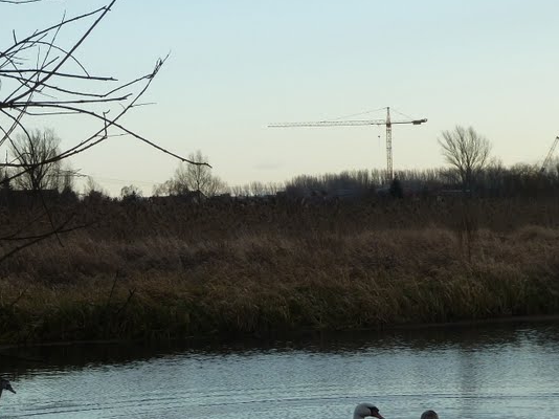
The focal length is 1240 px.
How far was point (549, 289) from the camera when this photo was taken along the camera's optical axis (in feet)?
79.2

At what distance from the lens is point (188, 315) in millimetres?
21964

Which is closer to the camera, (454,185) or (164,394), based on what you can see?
(164,394)

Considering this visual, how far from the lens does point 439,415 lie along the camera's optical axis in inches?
513

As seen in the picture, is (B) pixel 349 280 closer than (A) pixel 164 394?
No

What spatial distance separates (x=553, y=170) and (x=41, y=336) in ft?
145

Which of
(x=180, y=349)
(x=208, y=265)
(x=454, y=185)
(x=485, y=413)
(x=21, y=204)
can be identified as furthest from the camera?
(x=454, y=185)

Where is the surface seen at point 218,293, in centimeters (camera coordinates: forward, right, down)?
(2254, -111, 153)

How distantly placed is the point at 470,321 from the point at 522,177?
91.7 ft

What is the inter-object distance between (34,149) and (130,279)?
20911 millimetres

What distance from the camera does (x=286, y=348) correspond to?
19.4 meters

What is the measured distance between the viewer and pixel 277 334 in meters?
21.4

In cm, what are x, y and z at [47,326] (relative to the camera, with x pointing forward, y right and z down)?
(2169, -406, 204)

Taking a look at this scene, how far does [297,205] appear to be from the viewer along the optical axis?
38847mm

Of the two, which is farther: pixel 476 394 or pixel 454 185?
pixel 454 185

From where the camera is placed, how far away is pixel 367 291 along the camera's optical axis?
2267 centimetres

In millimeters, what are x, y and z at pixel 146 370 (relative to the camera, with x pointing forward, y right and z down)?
(17500, -1890, 2274)

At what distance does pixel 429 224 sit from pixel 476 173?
33.6 metres

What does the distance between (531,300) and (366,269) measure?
339 cm

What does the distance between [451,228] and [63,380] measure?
658 inches

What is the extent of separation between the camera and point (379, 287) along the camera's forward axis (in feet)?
75.4

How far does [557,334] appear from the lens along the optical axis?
791 inches

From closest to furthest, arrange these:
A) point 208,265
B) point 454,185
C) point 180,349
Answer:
point 180,349
point 208,265
point 454,185
